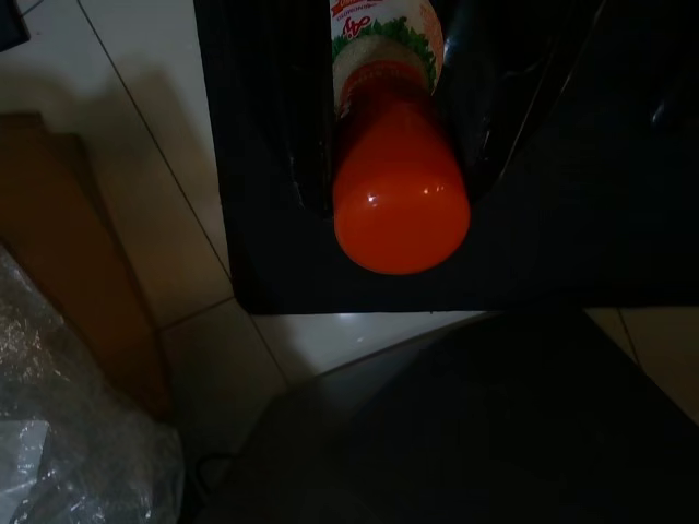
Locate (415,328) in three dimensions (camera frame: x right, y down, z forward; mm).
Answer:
(115, 101, 758)

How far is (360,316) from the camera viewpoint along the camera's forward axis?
770 mm

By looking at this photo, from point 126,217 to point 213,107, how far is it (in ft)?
0.838

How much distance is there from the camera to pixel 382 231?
0.245 ft

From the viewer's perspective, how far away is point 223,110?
27.45 inches

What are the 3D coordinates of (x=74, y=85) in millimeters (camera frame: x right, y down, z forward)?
(-455, -306, 714)

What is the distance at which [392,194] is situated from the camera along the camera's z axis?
0.231 feet

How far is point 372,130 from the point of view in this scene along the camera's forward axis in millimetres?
79

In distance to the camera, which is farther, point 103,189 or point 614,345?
point 103,189

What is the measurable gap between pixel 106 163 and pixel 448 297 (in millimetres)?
630

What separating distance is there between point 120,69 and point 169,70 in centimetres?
8.4

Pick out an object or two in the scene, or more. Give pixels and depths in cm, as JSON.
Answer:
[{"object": "orange bottle", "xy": [401, 202], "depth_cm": 7.1}]

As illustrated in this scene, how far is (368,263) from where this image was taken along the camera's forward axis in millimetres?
82

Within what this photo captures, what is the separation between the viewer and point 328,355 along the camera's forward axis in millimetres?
801

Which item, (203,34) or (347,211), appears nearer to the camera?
(347,211)

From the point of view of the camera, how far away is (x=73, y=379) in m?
0.508

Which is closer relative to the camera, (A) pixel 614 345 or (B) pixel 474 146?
(B) pixel 474 146

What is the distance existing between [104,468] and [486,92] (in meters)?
0.580
